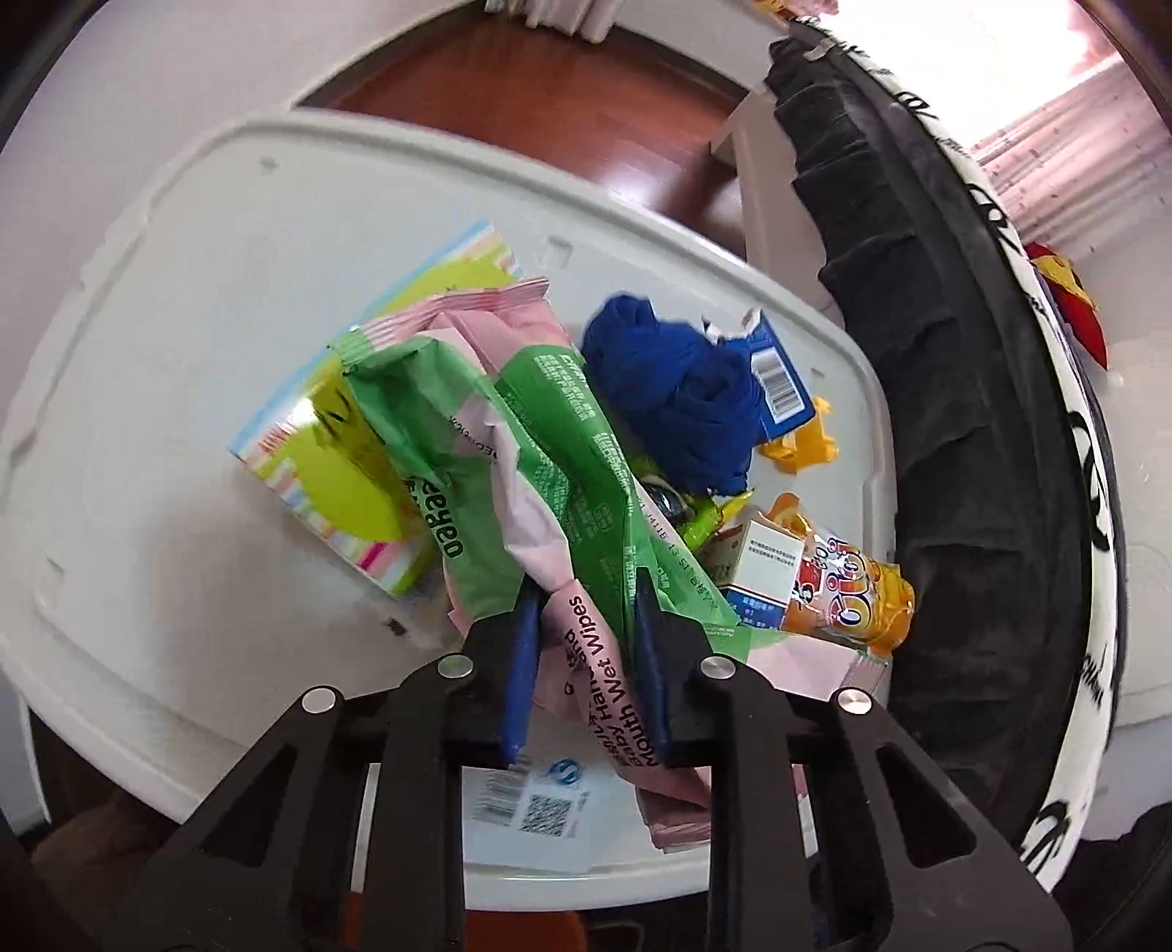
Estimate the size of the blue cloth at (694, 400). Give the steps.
Physical span ≈ 10.2 cm
Edges: (612, 298), (747, 466)
Span in the image = √((747 − 612)² + (466 − 298)²) = 216 px
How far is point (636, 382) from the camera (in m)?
0.196
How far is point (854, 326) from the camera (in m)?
0.419
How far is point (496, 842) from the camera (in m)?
0.162
